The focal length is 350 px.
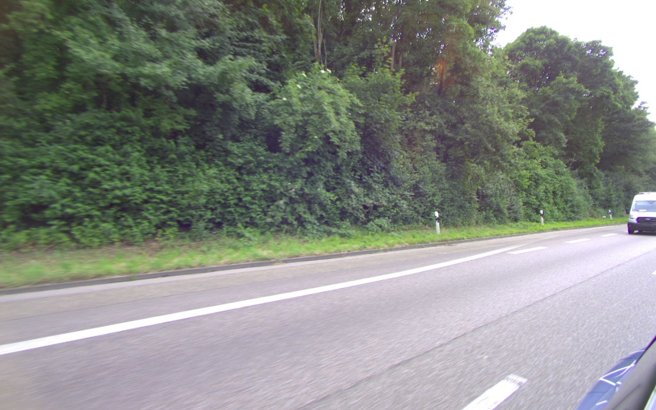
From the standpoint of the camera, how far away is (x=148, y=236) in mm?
9948

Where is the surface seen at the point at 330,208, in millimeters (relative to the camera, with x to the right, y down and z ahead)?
(84, 139, 14074)

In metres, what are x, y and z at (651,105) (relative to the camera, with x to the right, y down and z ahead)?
(44.93, -13.35, 49.16)

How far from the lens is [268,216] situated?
12045 millimetres

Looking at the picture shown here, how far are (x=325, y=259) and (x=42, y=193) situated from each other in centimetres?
696

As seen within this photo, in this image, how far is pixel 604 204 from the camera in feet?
140

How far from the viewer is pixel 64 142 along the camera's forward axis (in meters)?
9.25

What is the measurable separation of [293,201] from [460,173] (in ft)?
37.0

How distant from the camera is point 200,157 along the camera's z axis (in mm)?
11433

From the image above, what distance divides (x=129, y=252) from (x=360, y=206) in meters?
10.5

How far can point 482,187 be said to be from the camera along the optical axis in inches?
923

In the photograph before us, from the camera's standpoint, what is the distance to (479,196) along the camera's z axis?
23.5 meters

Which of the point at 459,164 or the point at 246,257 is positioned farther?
the point at 459,164

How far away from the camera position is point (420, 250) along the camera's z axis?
11.9 metres

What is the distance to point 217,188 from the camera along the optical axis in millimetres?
10679

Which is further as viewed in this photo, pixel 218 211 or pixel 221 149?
pixel 221 149

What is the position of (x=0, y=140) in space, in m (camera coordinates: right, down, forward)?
(-8.08, -1.52, 8.69)

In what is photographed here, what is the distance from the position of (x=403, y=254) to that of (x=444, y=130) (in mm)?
12577

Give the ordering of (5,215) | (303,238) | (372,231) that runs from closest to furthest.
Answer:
(5,215) → (303,238) → (372,231)

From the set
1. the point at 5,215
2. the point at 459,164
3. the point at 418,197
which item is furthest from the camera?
the point at 459,164

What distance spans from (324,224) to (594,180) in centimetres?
4181

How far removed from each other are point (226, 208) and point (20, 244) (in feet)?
16.7
